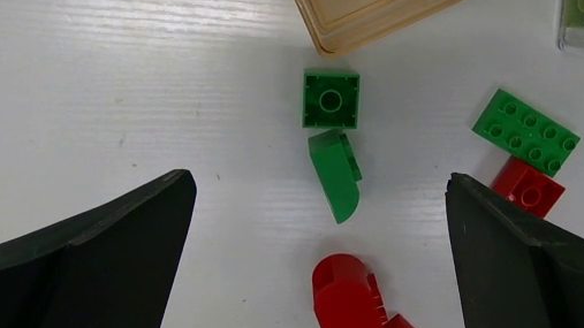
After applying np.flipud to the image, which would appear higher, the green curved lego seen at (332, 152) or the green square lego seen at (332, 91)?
the green curved lego
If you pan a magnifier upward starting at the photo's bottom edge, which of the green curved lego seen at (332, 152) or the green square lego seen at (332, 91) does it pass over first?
the green curved lego
